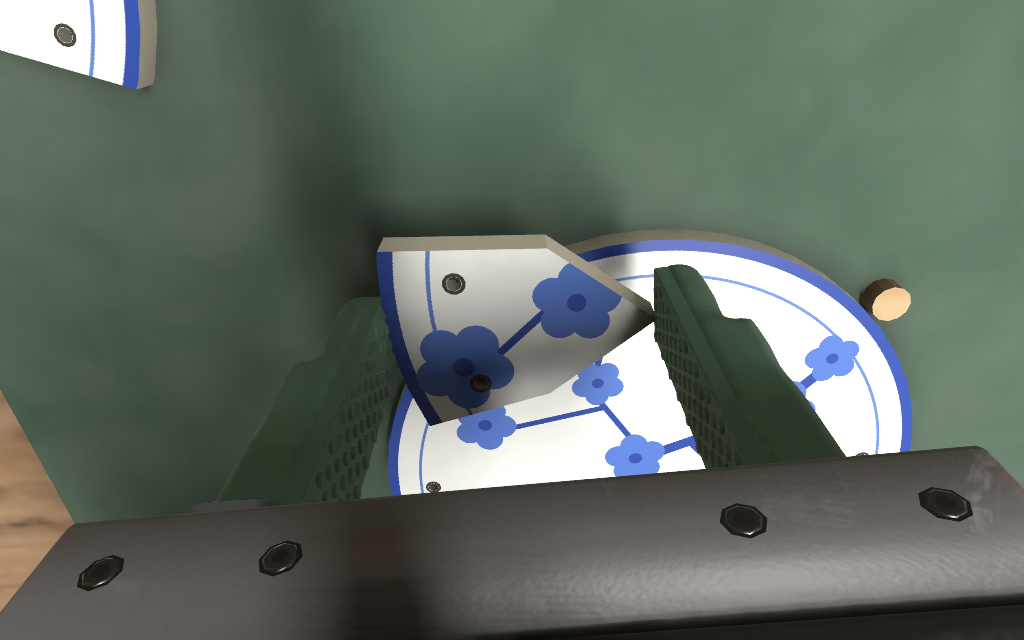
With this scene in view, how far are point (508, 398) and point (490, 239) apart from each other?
4.3cm

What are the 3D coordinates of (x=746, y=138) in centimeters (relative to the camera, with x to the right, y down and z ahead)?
(6.9, -5.3, 18.9)

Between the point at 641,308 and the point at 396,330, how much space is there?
0.199 ft

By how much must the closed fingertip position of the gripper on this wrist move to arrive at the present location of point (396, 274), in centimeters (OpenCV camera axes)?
(-3.0, -1.0, -1.1)

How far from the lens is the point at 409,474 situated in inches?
9.36

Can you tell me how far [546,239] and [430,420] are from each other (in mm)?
58

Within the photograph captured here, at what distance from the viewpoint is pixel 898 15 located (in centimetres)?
17.3

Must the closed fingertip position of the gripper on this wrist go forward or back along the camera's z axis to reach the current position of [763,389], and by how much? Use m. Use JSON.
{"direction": "back", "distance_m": 0.056}

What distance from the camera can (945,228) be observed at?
0.202 m

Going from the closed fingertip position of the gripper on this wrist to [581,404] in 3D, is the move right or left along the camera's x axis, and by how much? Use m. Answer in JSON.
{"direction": "right", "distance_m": 0.022}

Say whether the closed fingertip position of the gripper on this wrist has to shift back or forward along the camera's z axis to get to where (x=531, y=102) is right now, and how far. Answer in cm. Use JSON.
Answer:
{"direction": "forward", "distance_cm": 2.0}

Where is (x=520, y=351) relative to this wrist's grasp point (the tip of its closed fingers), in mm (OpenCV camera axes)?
(0, 9, -1)

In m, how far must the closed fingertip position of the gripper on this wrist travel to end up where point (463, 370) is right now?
0.020

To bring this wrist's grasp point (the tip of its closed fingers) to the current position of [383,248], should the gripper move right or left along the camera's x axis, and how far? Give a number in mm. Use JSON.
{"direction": "left", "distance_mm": 33}

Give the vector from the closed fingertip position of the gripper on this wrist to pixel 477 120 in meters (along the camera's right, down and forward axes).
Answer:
(-0.012, -0.057, 0.023)

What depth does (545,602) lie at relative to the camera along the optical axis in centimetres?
6.2

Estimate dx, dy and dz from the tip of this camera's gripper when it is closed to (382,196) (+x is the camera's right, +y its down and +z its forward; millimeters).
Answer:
(-42, -37, 33)

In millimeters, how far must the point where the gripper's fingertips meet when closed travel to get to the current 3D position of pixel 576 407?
70

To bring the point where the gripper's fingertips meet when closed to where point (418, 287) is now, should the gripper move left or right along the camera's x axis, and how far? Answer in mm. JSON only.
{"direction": "left", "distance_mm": 25}

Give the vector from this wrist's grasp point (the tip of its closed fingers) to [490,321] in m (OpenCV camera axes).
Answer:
(-0.008, 0.001, -0.005)
